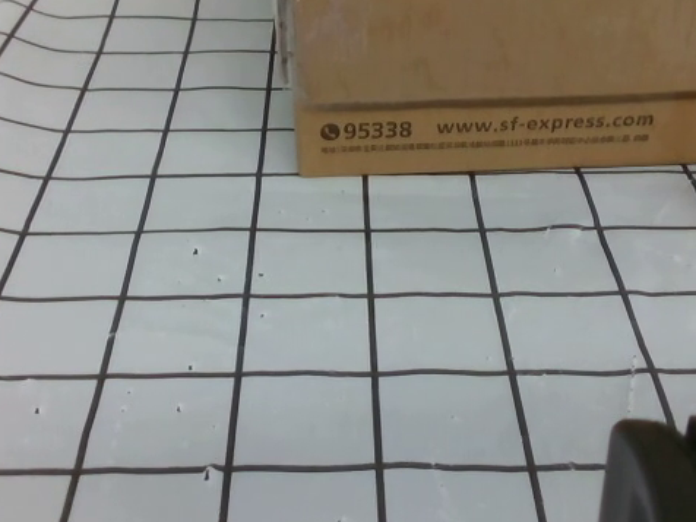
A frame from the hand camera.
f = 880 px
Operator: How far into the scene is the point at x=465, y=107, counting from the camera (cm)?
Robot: 37.9 cm
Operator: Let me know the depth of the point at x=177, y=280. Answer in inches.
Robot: 14.0 in
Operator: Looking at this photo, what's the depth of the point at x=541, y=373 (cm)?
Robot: 31.8 cm
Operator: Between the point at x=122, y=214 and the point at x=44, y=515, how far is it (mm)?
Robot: 152 mm
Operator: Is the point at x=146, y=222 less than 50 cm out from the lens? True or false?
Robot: true
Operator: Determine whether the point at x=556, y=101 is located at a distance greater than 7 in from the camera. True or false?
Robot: true
